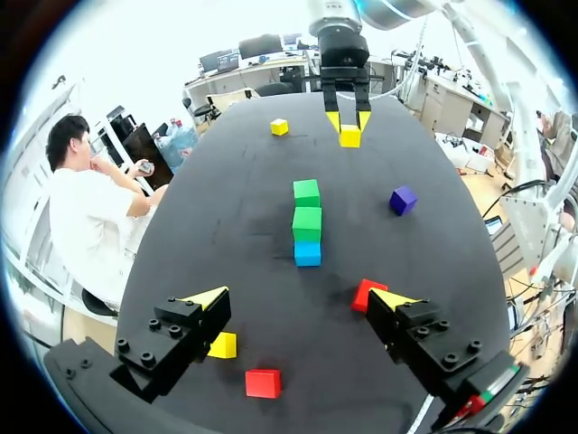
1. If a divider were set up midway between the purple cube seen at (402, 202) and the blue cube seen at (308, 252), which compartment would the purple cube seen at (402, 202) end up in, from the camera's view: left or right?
Right.
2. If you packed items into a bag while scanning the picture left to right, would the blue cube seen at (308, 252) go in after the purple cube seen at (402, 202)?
No.
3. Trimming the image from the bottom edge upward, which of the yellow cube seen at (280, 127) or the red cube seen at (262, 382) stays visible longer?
The yellow cube.
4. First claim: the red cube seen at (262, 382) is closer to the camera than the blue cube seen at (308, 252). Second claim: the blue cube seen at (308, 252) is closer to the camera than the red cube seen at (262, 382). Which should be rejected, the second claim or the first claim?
The second claim.
